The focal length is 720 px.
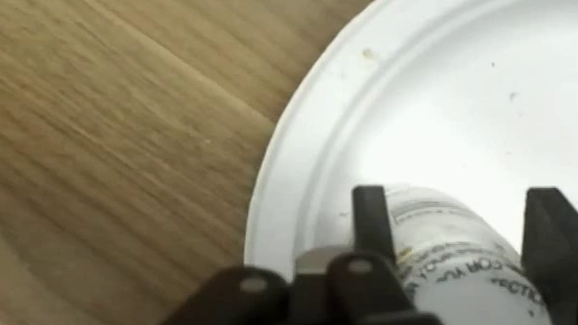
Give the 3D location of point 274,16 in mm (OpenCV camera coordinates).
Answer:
(-4, -46, 225)

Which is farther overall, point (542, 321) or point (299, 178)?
point (299, 178)

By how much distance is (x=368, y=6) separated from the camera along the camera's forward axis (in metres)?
0.209

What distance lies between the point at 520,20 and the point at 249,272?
5.70 inches

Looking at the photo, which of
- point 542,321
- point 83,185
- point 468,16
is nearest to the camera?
point 542,321

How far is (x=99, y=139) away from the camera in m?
0.232

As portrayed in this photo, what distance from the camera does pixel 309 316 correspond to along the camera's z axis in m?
0.120

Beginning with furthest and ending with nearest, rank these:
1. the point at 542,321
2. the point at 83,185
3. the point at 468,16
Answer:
the point at 83,185, the point at 468,16, the point at 542,321

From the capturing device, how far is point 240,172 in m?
0.234

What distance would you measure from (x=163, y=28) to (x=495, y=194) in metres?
0.121

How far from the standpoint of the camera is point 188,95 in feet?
0.753

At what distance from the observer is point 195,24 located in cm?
22.6

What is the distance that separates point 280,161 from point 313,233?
0.028m

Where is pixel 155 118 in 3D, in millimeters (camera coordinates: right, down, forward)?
(-42, -14, 231)

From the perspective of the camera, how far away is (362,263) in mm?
126

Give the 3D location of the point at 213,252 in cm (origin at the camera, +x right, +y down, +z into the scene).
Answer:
(-2.5, 3.0, 23.9)

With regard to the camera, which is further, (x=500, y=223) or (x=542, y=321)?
(x=500, y=223)

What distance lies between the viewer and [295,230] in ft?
0.729

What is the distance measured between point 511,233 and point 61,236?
0.148 meters

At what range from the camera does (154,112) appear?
231mm

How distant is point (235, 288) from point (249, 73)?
12.1 cm

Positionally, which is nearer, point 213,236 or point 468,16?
point 468,16

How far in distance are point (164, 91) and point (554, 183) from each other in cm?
13.2
